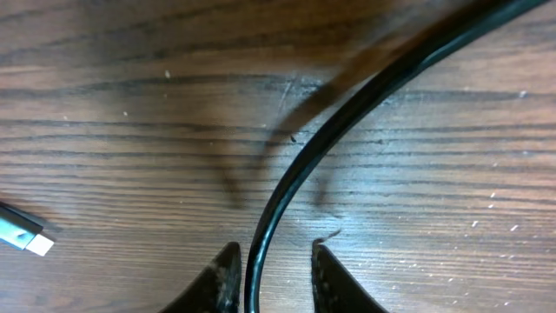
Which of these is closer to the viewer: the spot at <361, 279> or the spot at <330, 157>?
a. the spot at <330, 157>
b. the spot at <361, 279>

a.

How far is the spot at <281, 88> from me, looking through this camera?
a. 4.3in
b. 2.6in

b.

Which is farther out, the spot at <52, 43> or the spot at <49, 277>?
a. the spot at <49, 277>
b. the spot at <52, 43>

a.

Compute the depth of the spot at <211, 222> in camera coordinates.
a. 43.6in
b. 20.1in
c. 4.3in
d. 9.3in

c.

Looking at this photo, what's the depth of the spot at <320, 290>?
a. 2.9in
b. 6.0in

a.

